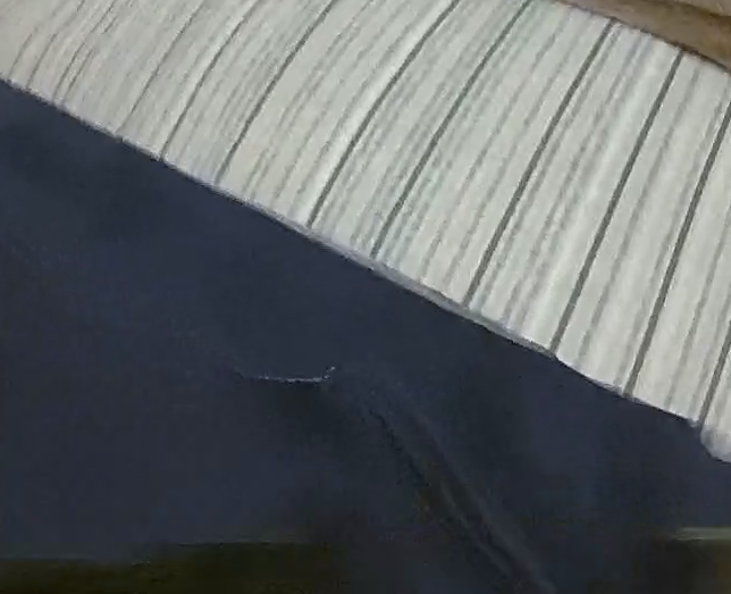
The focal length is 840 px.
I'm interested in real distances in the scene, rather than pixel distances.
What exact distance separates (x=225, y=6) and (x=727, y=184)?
165 millimetres

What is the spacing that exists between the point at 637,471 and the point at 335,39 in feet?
0.500

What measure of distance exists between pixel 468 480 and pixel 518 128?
0.097 meters

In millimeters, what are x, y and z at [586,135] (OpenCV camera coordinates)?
(59, -44, 220)

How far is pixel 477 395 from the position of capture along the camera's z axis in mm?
196

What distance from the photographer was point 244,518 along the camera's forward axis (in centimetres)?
19.5

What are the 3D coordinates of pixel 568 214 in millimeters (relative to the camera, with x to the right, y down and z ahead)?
(51, -21, 212)

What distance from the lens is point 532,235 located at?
0.693 feet

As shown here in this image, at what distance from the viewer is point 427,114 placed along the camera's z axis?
232 millimetres

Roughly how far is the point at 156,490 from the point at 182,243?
68 millimetres

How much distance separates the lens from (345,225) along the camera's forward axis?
0.222m

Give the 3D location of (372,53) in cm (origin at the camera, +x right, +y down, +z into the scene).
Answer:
(0.1, -7.1, 24.4)

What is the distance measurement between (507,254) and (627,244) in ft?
0.099

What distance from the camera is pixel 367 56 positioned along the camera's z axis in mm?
243

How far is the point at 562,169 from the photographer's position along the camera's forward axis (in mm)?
217

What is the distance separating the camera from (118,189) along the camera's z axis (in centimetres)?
24.3

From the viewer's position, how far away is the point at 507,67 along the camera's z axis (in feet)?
0.771

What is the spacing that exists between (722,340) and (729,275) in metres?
0.018
